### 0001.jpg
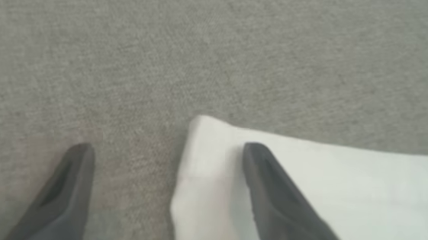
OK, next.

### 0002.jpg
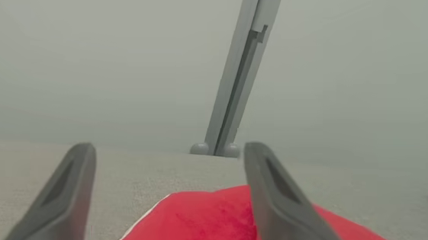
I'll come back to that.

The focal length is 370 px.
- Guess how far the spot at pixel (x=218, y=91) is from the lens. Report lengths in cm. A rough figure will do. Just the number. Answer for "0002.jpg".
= 76
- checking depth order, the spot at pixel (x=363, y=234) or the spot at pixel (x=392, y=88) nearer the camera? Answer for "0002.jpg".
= spot at pixel (x=363, y=234)
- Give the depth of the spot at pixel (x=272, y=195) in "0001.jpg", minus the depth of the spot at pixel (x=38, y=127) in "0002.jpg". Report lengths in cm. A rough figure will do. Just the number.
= -60
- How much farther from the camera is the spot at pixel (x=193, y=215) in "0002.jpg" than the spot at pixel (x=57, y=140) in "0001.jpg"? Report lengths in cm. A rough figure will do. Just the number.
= 23
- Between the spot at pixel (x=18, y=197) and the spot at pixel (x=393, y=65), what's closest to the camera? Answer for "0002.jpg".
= spot at pixel (x=18, y=197)
